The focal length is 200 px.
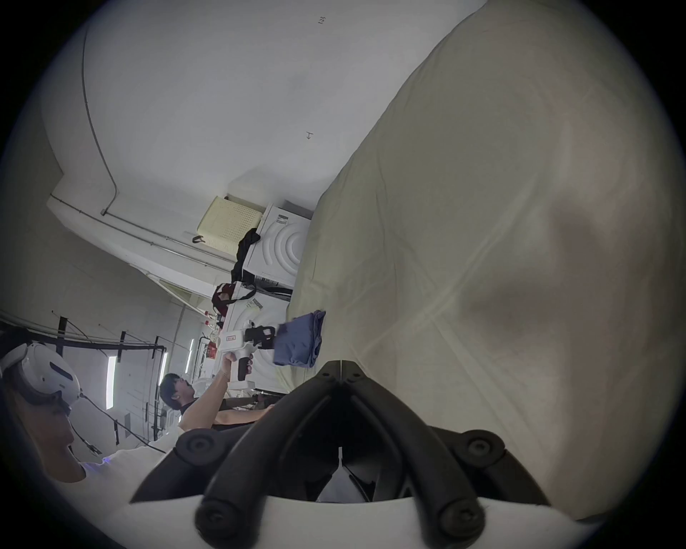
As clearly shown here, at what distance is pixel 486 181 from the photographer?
0.178 metres

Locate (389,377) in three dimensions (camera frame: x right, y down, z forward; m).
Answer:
(0.059, 0.132, 0.236)

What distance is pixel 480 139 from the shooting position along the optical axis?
0.189 metres

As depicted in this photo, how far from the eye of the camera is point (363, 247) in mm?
427

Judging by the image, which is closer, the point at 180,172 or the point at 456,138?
the point at 456,138

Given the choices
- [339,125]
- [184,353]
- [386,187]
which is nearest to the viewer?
[386,187]

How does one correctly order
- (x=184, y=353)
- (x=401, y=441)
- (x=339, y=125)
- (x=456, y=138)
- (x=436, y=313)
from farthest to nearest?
(x=184, y=353) > (x=339, y=125) > (x=456, y=138) > (x=436, y=313) > (x=401, y=441)

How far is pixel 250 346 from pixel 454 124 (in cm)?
75.3

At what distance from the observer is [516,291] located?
0.128 meters

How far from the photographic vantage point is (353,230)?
1.715ft

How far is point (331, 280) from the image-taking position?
1.816ft

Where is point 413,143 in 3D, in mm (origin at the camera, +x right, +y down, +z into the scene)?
(148, -278, 355)

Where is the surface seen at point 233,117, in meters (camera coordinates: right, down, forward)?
(-0.653, -0.932, 0.846)

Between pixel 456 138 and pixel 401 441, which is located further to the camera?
pixel 456 138

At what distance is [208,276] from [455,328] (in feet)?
7.081

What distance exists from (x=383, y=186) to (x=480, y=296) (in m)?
0.354

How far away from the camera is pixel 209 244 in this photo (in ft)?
4.712

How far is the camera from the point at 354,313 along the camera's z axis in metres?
0.375

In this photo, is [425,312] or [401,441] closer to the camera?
[401,441]

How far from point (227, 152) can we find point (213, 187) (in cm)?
44.9

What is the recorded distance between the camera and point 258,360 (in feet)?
3.314

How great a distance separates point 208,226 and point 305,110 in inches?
42.31

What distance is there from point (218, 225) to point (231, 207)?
195mm
